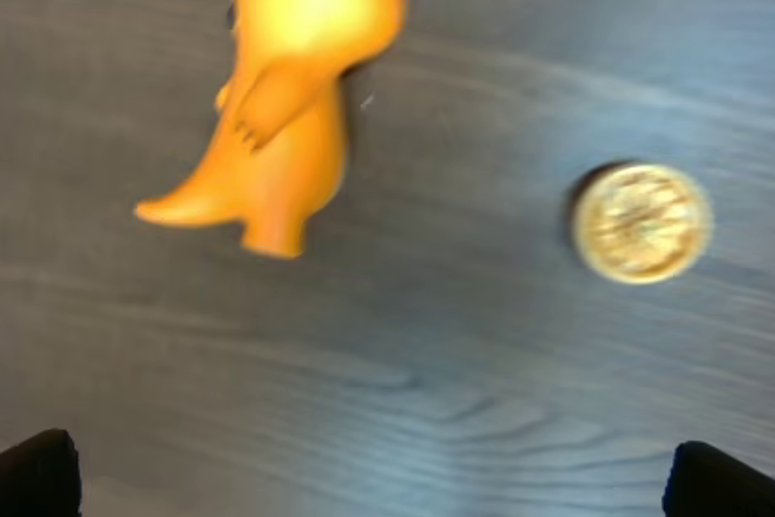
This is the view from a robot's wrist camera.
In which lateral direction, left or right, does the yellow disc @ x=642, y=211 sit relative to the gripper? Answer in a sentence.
It's right for the yellow disc @ x=642, y=211.
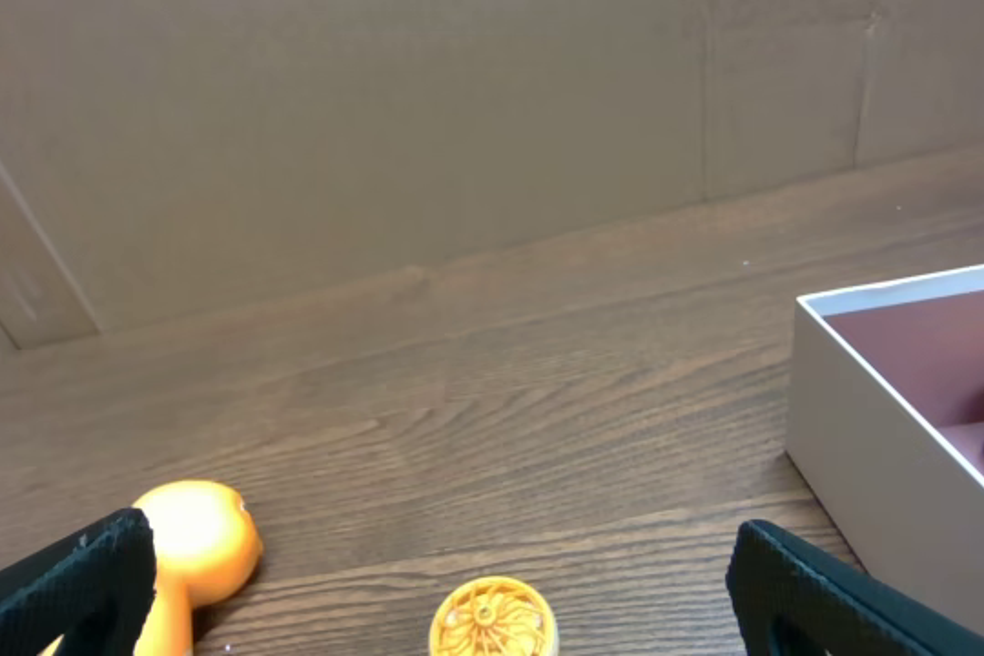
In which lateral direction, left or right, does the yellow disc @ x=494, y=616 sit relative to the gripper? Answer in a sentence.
It's right for the yellow disc @ x=494, y=616.
